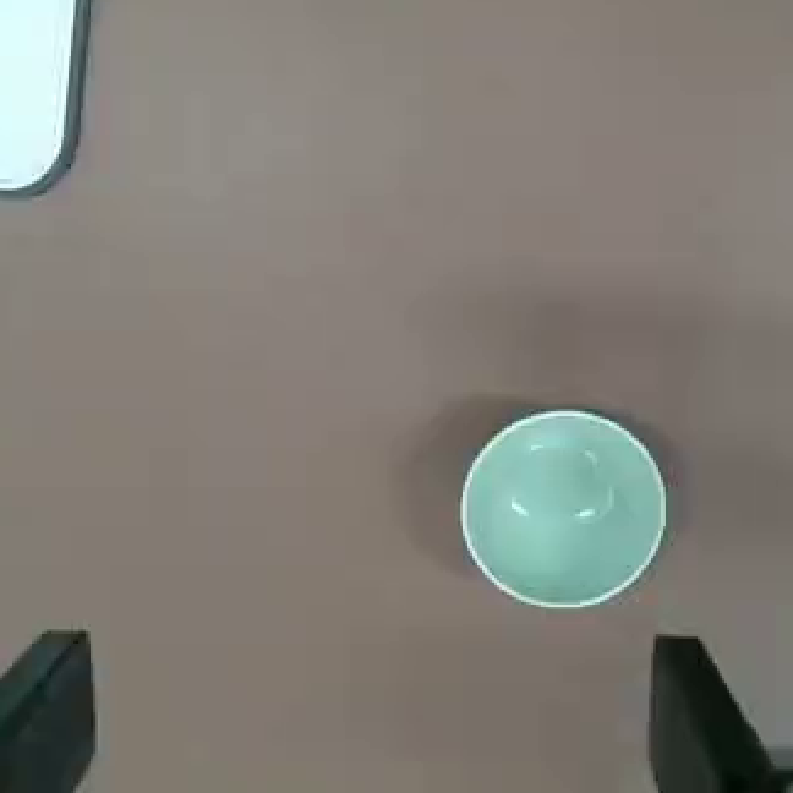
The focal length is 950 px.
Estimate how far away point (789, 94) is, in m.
0.576
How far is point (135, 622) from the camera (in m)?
0.630
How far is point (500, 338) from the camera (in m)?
0.601
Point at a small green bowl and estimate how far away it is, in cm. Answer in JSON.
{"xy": [561, 495], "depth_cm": 59.4}
